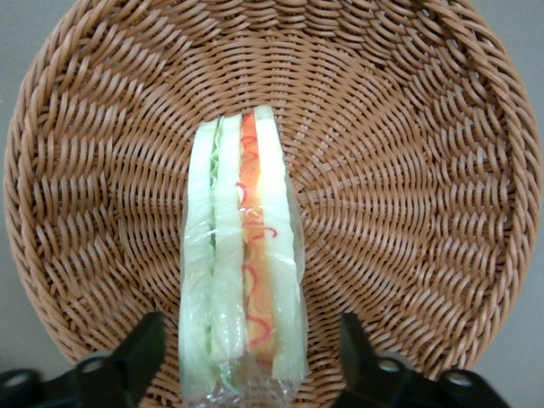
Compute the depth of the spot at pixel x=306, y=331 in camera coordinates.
About 15.3 cm
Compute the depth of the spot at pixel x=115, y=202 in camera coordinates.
About 23.3 cm
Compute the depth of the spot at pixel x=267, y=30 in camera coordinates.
About 21.9 cm
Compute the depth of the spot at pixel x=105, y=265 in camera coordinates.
About 22.9 cm
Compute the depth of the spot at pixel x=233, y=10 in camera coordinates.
About 20.6 cm
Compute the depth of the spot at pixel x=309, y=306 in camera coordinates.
About 23.9 cm
